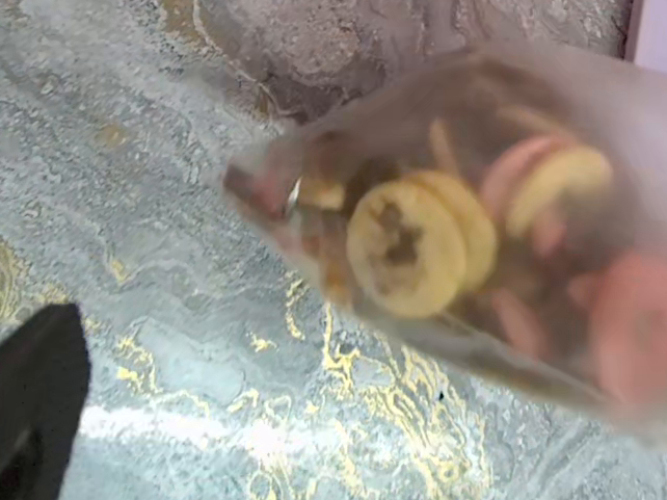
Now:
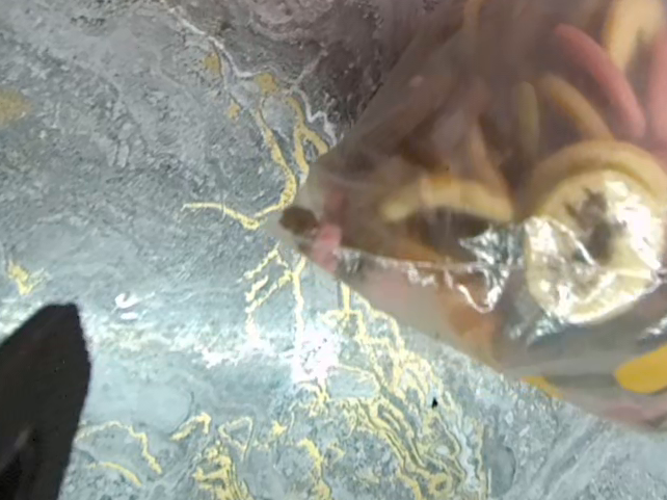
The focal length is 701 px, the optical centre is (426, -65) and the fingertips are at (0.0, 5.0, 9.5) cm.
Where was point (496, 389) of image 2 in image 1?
[493, 388]
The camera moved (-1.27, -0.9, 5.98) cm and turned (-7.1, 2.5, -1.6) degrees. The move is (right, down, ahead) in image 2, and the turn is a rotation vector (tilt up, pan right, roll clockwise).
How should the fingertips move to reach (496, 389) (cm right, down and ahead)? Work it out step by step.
Same point in image 1: (493, 388)
Lens distortion: small
With the camera's turn undone = (493, 388) rotated by (7.1, -2.5, 1.6) degrees = (448, 274)
Disparity in y = 274 − 389 = -115 px
Pixels from centre = 274 − (-65) = 339 px
Depth = (focal length × move down − pixels from centre × move ahead) ÷ disparity = (701 × (-0.9) − 339 × 5.98) ÷ (-115) = (-630.9 − 2027.22) ÷ (-115) = -2658.12 ÷ (-115) = 23.1 cm
Right of the camera ≈ 2.3 cm
Down from the camera ≈ 14.0 cm
From the fingertips = (right, down, depth) − fingertips = (2.3, 14.0, 23.1) − (0.0, 5.0, 9.5) = (2.3, 9.0, 13.6) cm
If I closed now, would that point be between the fingertips? no
